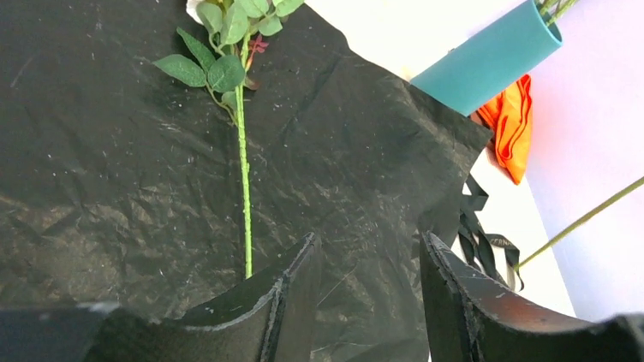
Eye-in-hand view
Q1. Turning the image 90 degrees clockwise, in which half would the vase land, top or bottom?
A1. Bottom.

Q2. Moving the vase away from the photo's centre by pulling: which side is the puller on, right or left?
A2. Right.

